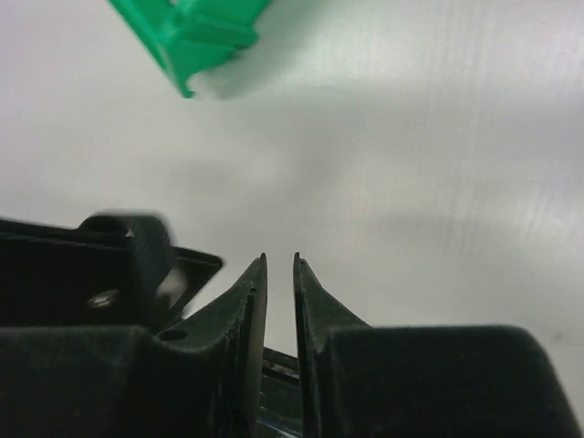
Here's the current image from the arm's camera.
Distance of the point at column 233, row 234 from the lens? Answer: Approximately 0.304 meters.
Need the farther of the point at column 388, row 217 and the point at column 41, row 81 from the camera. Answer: It's the point at column 41, row 81.
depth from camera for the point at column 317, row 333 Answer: The depth is 0.074 meters.
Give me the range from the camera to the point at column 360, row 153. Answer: Maybe 0.240 meters.
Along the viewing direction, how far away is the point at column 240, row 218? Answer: It's 0.296 meters away.
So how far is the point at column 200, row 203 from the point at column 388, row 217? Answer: Looks like 0.158 meters.
